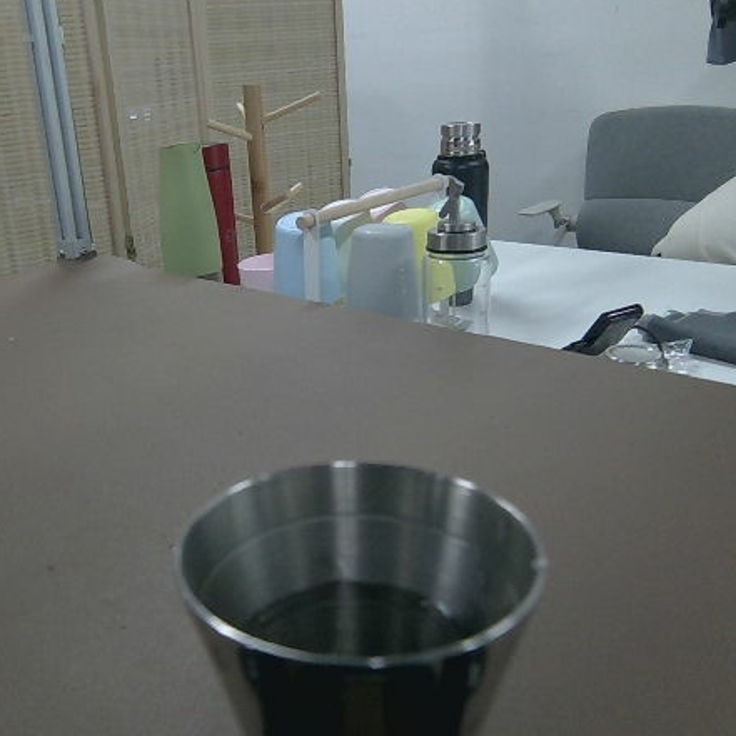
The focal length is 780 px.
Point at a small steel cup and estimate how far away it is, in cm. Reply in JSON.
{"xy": [359, 594], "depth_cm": 24.9}
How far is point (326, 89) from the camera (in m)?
1.92
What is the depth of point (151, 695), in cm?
27.7
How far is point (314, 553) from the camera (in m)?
0.25
